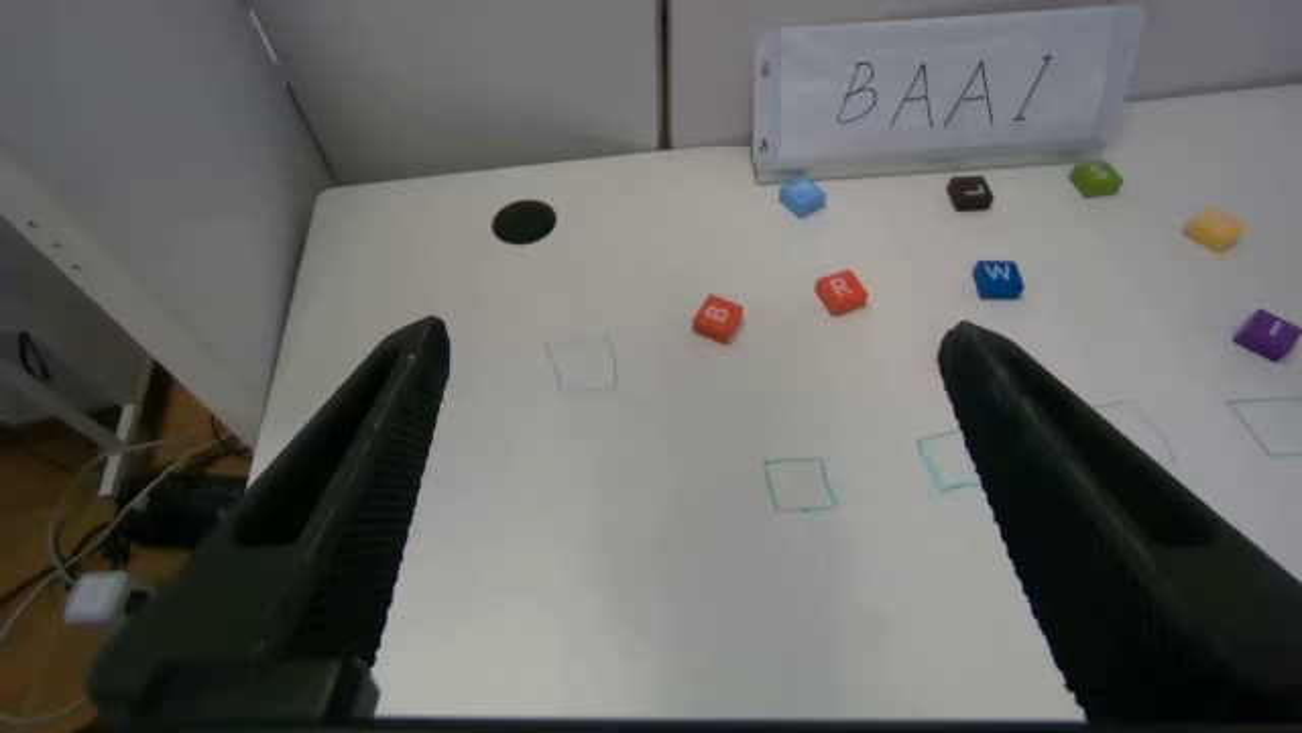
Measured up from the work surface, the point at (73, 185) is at 202 mm.
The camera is 411 mm above the work surface.
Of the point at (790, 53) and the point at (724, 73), the point at (724, 73) is lower.
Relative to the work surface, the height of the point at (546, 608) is 0 mm.
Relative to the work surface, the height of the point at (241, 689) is 346 mm.
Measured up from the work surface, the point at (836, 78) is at 77 mm.
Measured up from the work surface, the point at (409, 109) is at 61 mm.
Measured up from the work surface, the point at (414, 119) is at 50 mm.
